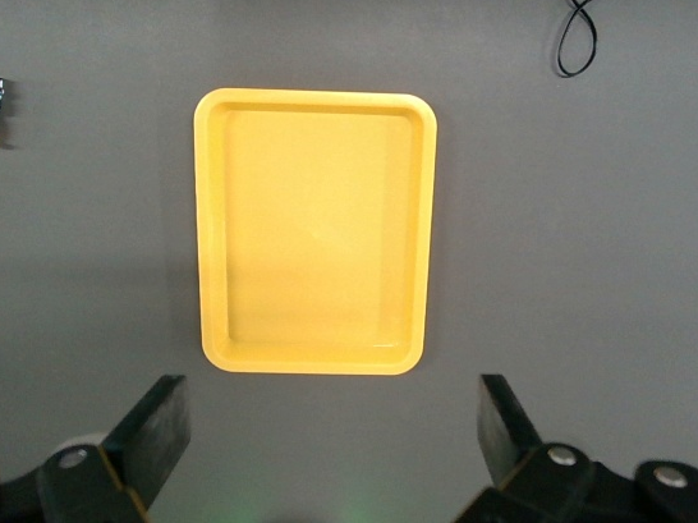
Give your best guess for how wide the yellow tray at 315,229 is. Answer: I'd estimate 26.7 centimetres.
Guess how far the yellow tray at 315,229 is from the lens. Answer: I'd estimate 59.3 centimetres.
